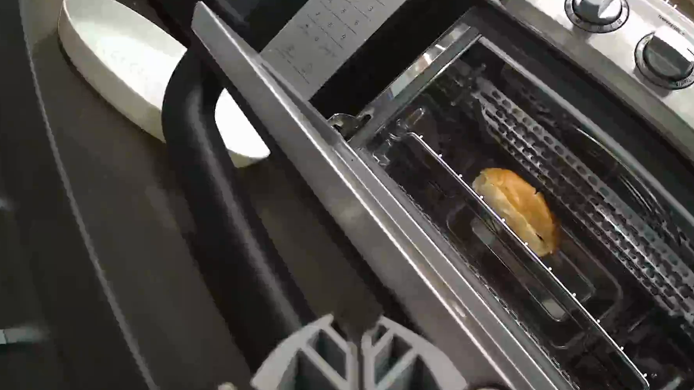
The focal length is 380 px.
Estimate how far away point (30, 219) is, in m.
0.14
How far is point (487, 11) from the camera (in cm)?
32.4
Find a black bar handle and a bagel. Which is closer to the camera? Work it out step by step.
Black bar handle: pixel (208, 179), depth ≈ 16.7 cm
Bagel: pixel (520, 209), depth ≈ 32.3 cm
Depths: 16.7 < 32.3
Closer: black bar handle
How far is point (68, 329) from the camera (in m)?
0.12
